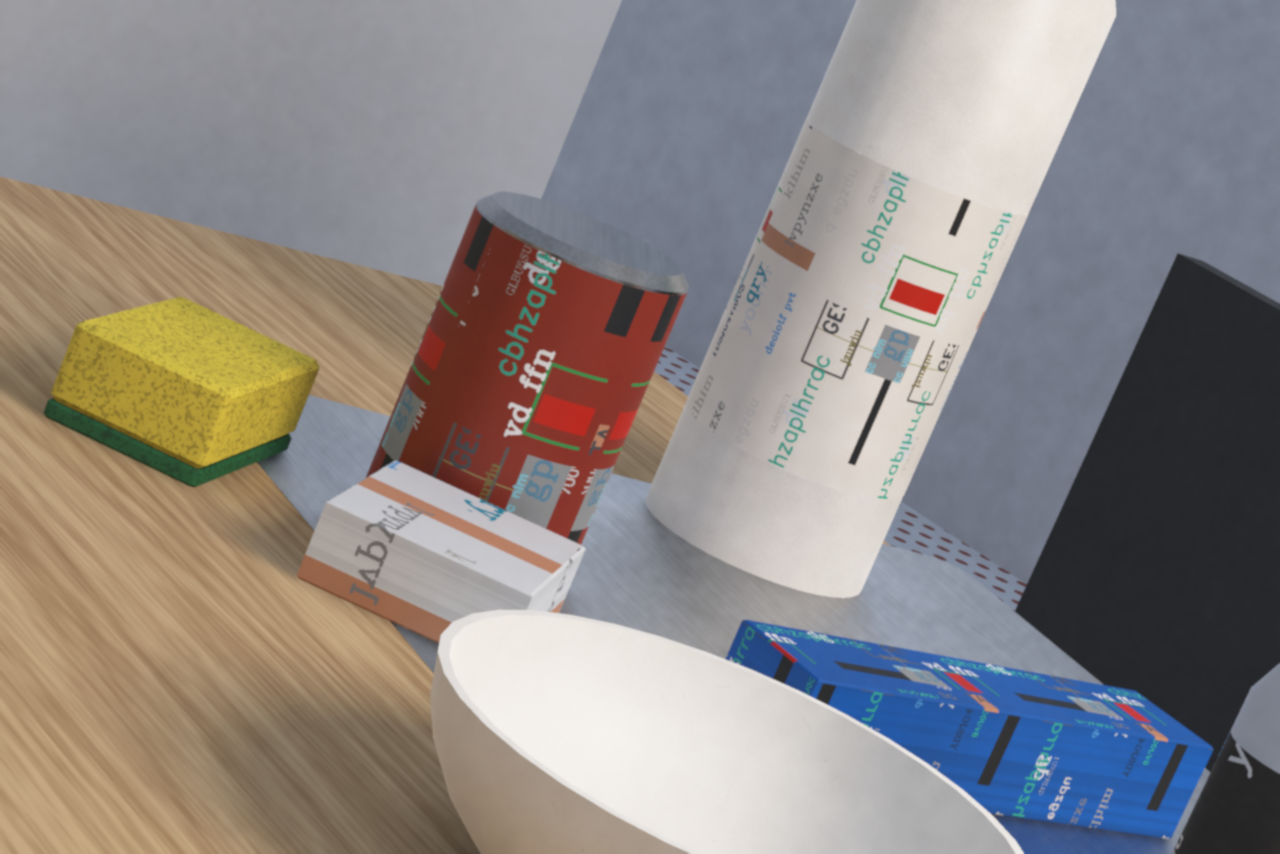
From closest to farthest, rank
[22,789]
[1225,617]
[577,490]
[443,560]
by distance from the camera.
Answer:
[22,789] → [443,560] → [577,490] → [1225,617]

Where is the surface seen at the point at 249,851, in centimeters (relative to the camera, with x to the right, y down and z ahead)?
(-9.1, 9.9, 75.9)

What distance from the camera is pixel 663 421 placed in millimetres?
1357

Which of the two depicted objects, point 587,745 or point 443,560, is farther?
point 443,560

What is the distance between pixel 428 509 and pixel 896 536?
4.408 metres

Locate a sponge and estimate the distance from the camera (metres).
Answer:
(181, 389), 1.003 metres

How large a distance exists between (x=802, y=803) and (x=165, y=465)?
0.254m

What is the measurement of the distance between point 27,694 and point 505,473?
26.4 cm

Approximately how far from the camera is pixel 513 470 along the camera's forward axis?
1.032 metres

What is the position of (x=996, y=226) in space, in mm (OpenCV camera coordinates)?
(127, -72, 1161)

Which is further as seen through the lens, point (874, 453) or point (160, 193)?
point (160, 193)

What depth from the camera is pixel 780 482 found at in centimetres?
117.1

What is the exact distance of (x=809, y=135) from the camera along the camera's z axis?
1.172 meters

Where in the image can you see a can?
(535,360)

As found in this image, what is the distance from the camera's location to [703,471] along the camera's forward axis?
1183 mm

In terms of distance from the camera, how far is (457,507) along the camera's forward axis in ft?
3.301

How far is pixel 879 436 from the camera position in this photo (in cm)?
117.2

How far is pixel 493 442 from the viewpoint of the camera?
103.0cm

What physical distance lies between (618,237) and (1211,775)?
0.282 m
